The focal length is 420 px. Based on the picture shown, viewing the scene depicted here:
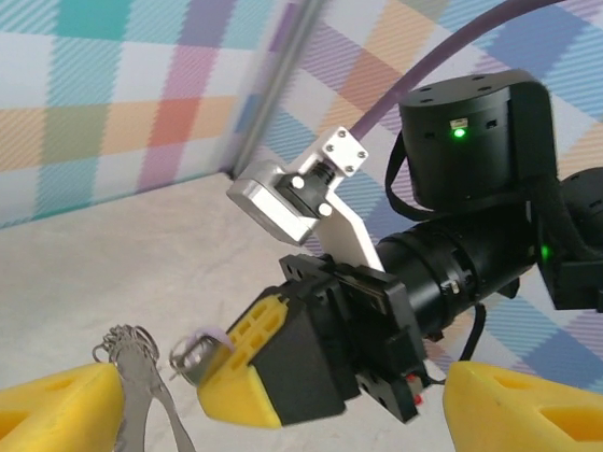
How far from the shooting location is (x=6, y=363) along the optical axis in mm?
418

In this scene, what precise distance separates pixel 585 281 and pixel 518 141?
76 mm

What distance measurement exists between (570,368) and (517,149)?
62.5cm

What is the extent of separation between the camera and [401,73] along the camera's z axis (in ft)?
2.310

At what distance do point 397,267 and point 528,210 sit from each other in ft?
0.278

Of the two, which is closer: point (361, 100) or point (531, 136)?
point (531, 136)

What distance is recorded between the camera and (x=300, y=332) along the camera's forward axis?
0.197 meters

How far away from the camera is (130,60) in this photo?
544 mm

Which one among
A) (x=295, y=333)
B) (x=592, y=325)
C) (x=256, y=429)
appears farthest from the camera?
(x=592, y=325)

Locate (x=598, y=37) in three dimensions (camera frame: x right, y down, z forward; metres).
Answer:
(0.382, -0.244, 0.561)

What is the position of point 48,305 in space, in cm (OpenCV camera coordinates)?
(-30.1, 9.5, 48.5)

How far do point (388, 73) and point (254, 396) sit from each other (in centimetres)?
64.3

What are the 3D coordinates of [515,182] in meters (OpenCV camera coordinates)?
(0.110, -0.022, 0.222)

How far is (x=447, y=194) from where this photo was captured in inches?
8.91

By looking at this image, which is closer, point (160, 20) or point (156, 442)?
point (156, 442)

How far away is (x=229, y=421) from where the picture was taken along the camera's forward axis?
200 mm

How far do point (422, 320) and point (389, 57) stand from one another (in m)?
0.591

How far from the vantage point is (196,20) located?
585 millimetres

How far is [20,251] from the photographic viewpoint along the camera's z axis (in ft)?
1.708

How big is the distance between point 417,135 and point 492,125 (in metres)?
0.035

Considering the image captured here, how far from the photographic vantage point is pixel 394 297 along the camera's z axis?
0.608 feet

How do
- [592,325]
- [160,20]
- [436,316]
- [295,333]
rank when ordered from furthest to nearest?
1. [592,325]
2. [160,20]
3. [436,316]
4. [295,333]

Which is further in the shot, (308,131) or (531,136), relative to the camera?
(308,131)
